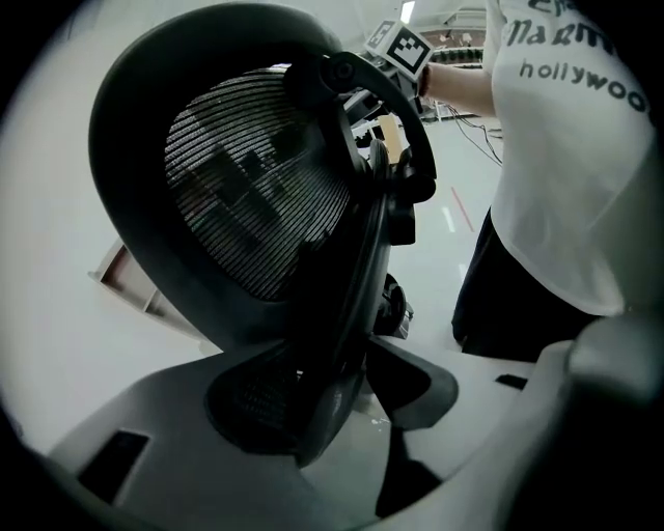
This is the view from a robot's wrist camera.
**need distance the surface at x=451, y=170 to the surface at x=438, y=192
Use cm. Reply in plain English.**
Going straight from the surface at x=451, y=170 to the surface at x=438, y=192 covers 63 centimeters.

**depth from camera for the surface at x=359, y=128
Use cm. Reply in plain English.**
The z-distance from the camera to the surface at x=359, y=128 is 182 centimeters.

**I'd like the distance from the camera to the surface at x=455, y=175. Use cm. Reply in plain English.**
The estimated depth of the surface at x=455, y=175 from the camera is 147 centimeters.

